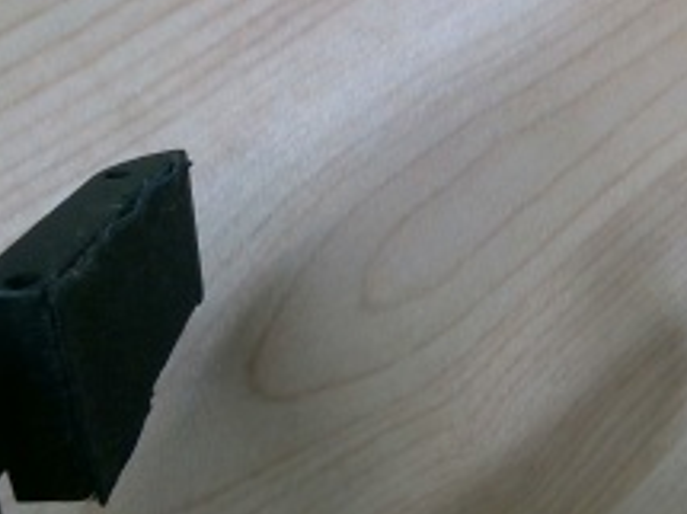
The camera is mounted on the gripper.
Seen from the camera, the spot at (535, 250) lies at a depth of 0.112 m.
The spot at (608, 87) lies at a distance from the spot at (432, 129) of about 0.033 m.
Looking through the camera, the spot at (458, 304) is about 0.111 m away.
